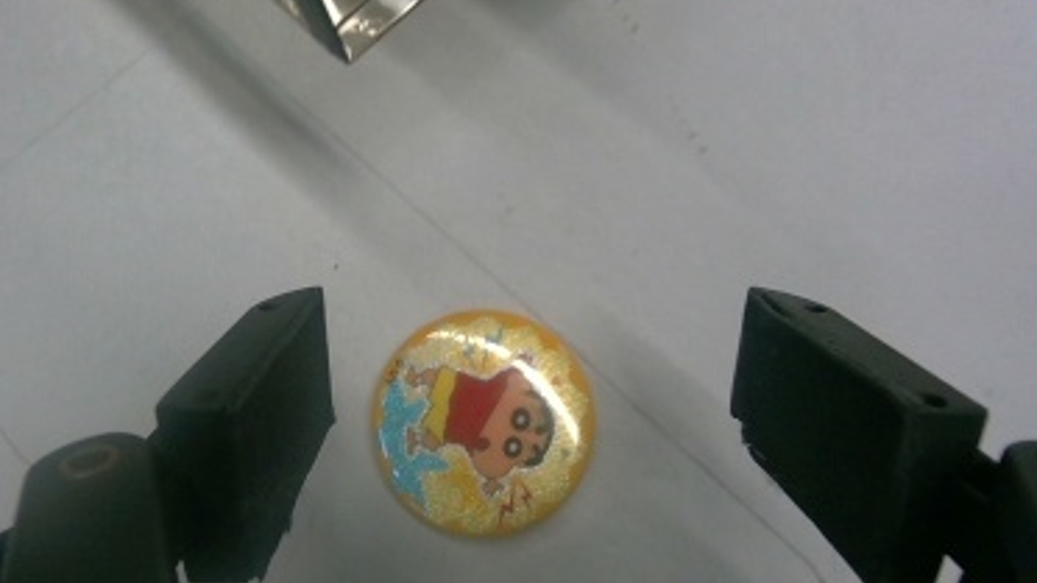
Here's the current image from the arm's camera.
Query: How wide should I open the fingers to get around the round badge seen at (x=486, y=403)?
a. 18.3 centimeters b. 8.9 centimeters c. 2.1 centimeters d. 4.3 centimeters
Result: d
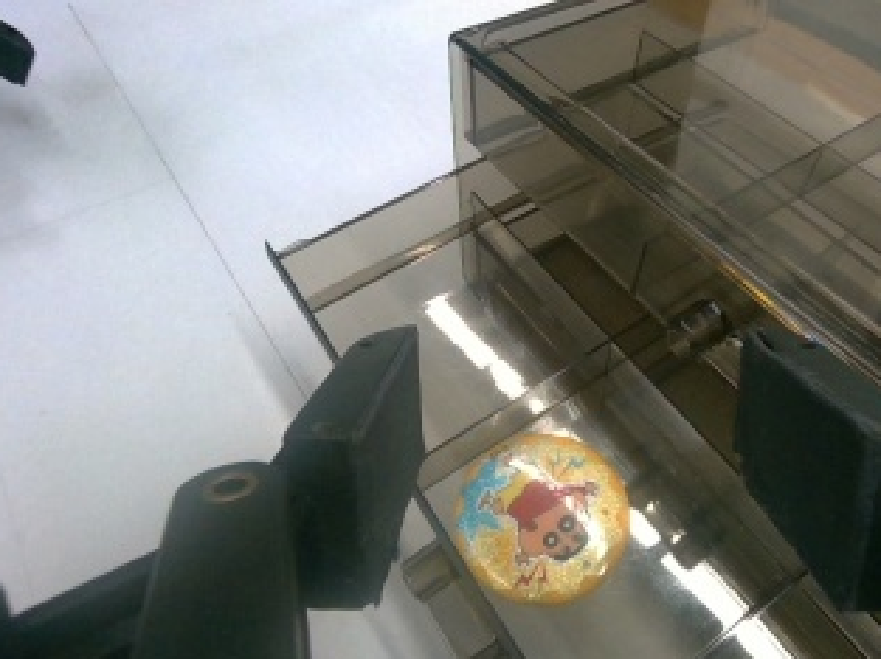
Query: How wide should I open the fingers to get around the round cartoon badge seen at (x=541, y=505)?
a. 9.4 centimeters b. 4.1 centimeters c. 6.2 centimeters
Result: b
